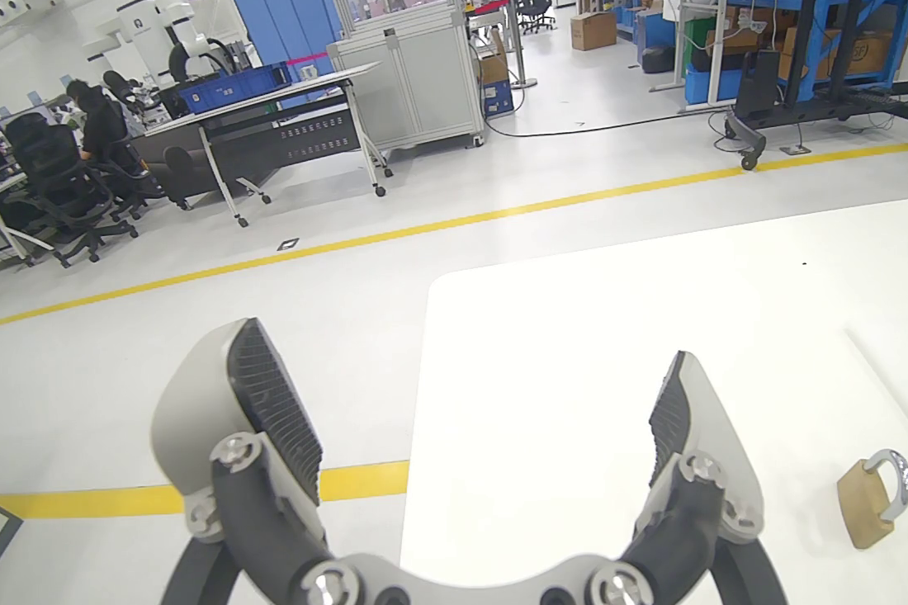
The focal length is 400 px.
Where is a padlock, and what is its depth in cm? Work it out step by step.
Pixel: (870, 514)
Edges: (859, 460), (893, 530)
Span in the image = √((893 - 859)² + (530 - 460)²) = 78 px
Real span ≈ 4.2 cm
Distance = focal length × real span / span in the image = 400 × 4.2 / 78 = 21.5 cm
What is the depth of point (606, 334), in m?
0.383
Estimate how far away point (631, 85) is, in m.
3.616
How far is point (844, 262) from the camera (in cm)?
39.2
